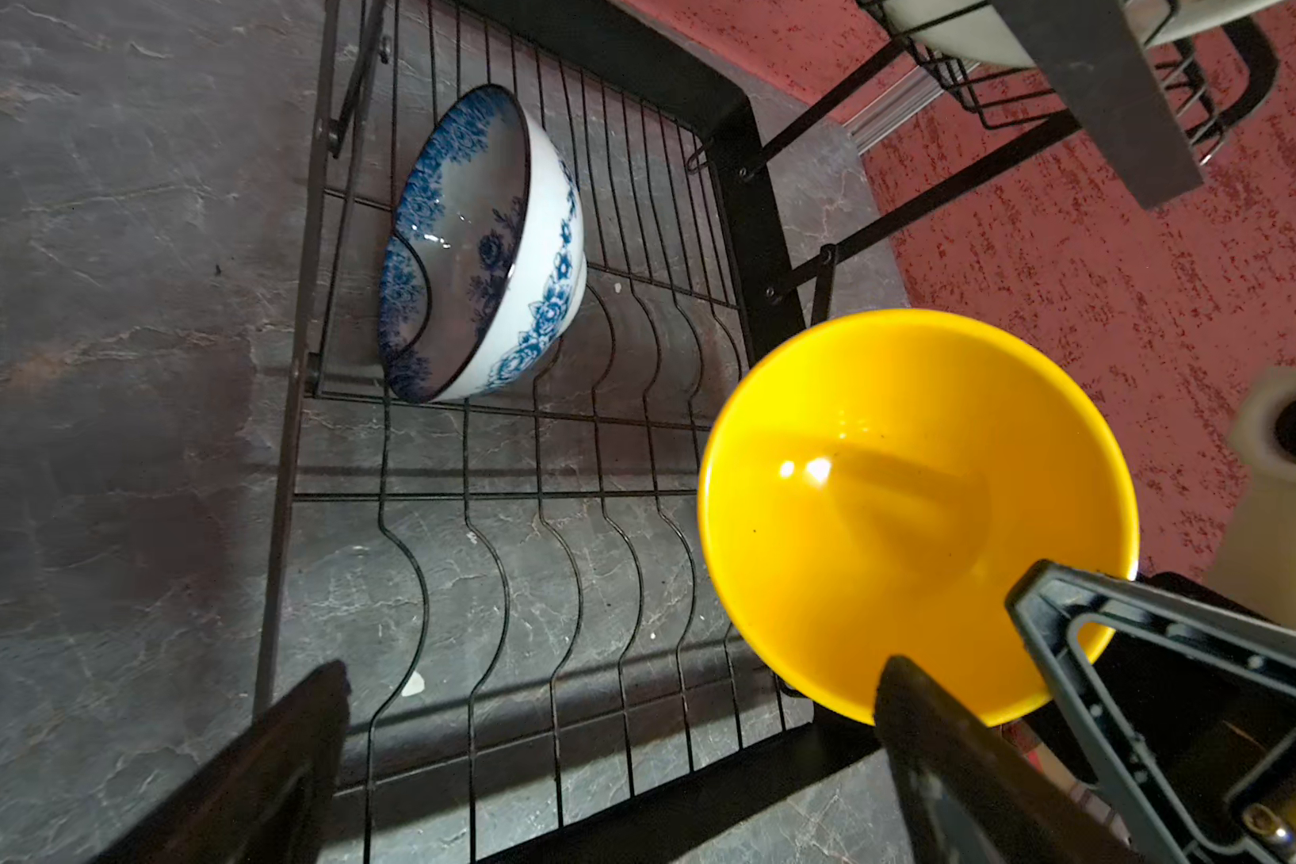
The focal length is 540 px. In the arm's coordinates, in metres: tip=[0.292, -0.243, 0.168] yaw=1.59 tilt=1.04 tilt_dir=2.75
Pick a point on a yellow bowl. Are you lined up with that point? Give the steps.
Yellow bowl: at (920, 506)
Going straight down, the gripper lands at: (377, 677)
Gap right in the picture ≈ 0.128 m
Gap up in the picture ≈ 0.049 m
Picture right, in the arm's axes = (cos(yaw), sin(yaw)) = (cos(1.59), sin(1.59)) = (-0.019, 1.000)
Picture up, in the arm's axes = (-sin(yaw), cos(yaw)) = (-1.000, -0.019)
Move = gap right · picture right + gap up · picture up = 0.128 · (-0.019, 1.000) + 0.049 · (-1.000, -0.019) = (-0.051, 0.127) m
Target = tip + move = (0.292, -0.243) + (-0.051, 0.127) = (0.241, -0.116) m
Distance to move = √((-0.051)² + 0.127²) = 0.137 m
Lined up (within 0.02 m)? 0.137 ≥ 0.02, so no
